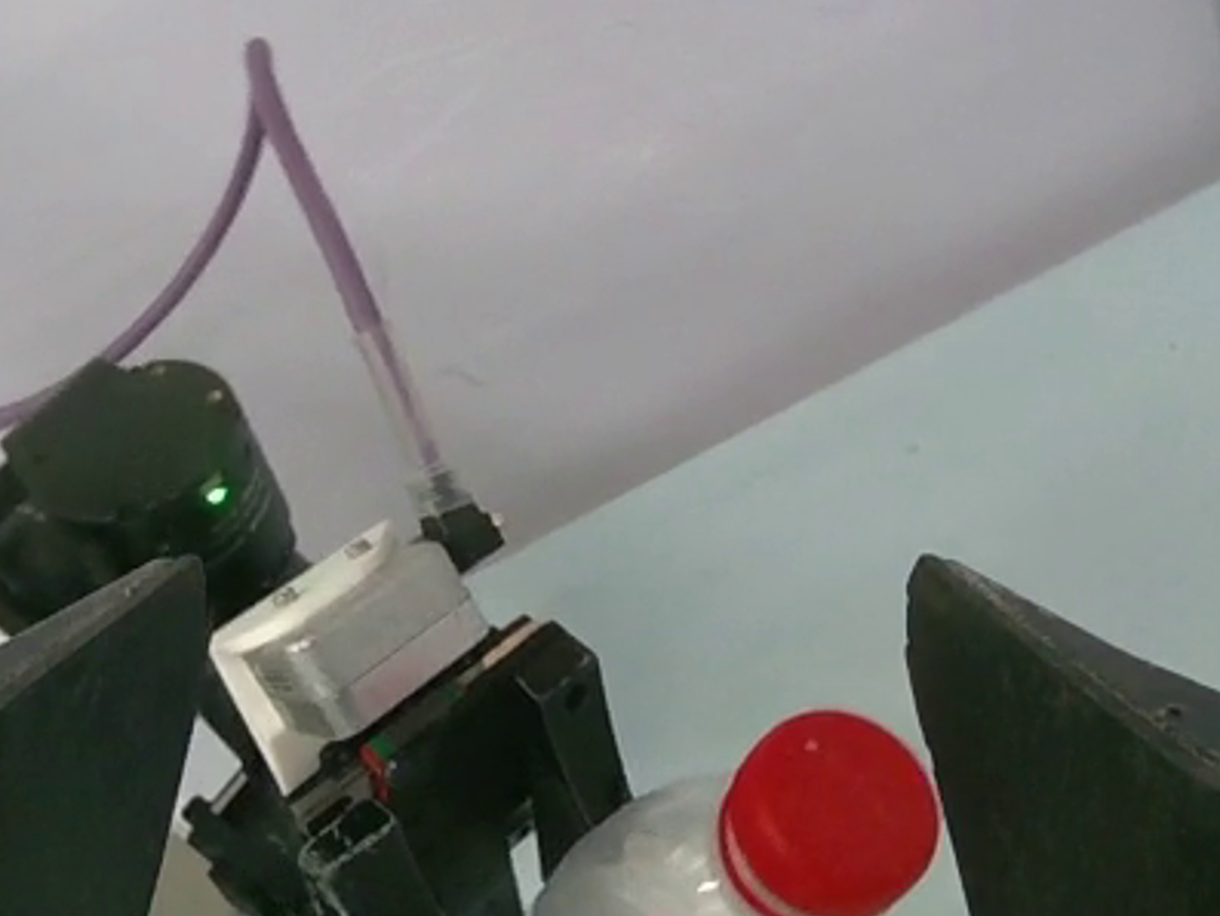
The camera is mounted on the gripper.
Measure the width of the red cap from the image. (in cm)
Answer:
3.6 cm
